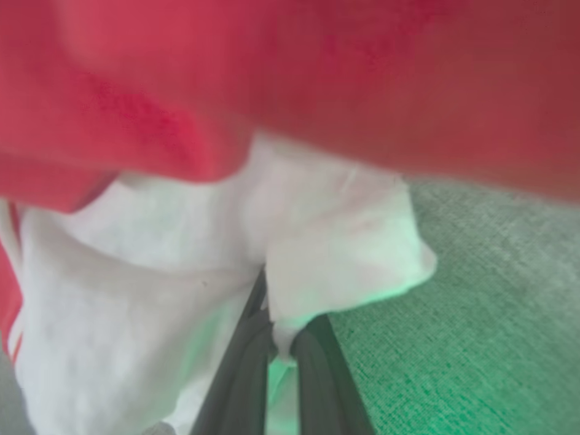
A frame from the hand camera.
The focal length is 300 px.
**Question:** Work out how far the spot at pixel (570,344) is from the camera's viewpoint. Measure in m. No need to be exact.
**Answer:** 0.08

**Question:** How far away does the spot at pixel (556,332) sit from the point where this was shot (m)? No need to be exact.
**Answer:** 0.08

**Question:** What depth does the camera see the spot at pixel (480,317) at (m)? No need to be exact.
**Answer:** 0.09

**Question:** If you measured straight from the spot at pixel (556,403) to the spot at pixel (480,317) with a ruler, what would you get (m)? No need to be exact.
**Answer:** 0.03

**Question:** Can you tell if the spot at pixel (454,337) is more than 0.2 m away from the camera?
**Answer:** nope

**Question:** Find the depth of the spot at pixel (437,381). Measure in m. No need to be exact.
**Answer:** 0.09

